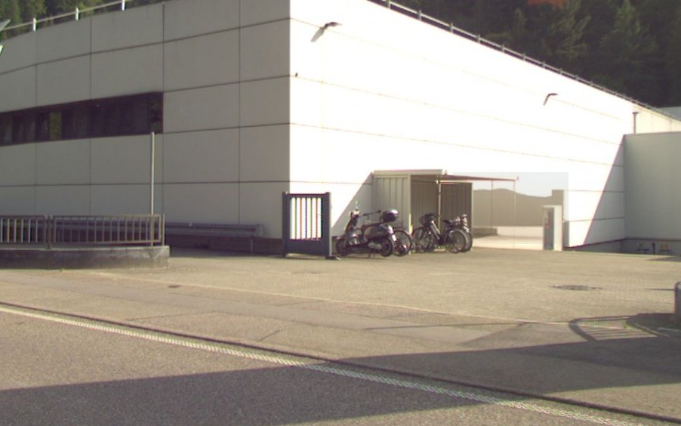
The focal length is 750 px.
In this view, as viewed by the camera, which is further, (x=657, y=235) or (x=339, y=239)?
(x=657, y=235)

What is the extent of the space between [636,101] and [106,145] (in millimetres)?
39278

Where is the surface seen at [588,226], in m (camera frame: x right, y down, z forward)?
(12.39, 0.64, 40.62)

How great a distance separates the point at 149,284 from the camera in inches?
437

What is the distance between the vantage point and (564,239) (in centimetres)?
3815

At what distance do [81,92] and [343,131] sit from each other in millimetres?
8758

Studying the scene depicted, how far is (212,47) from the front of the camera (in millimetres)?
20582

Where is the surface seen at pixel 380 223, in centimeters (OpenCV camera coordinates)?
(94, 23, 1941)

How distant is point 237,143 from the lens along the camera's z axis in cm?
2015

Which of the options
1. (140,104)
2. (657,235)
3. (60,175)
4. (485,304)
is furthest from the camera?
(657,235)

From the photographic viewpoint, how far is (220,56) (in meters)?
20.4

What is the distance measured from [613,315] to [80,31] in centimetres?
1955

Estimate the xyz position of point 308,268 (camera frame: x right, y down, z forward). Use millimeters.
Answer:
(-682, 1087, 15429)

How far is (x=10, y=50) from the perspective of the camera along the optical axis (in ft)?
84.6

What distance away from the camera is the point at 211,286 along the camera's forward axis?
1106 cm

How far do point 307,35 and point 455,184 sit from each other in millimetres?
8312

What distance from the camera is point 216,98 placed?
67.3 feet

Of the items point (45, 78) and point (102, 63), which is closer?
point (102, 63)

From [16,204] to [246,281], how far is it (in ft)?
55.4

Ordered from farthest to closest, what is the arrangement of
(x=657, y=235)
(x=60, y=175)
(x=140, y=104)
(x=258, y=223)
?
1. (x=657, y=235)
2. (x=60, y=175)
3. (x=140, y=104)
4. (x=258, y=223)

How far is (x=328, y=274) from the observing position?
46.8 feet

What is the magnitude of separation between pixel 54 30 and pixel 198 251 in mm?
9712

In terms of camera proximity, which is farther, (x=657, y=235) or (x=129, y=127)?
(x=657, y=235)
